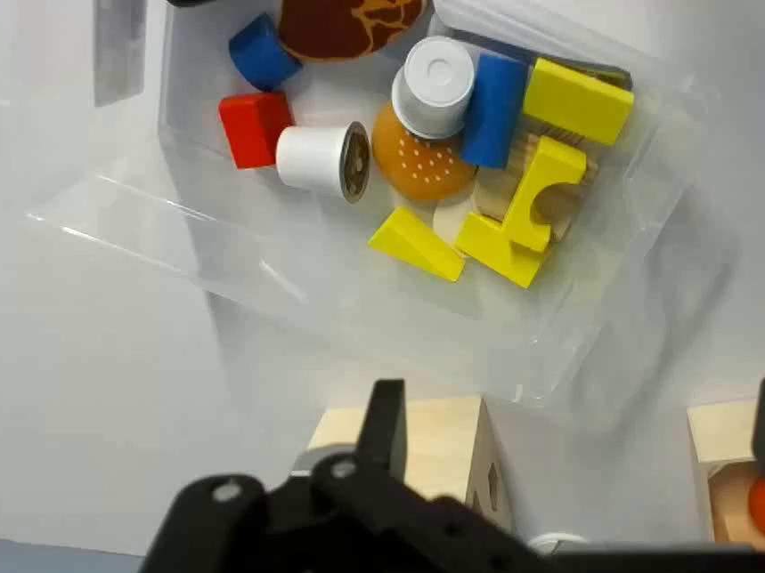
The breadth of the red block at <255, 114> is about 3.9 cm.
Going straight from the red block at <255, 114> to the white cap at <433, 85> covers 12.2 cm.
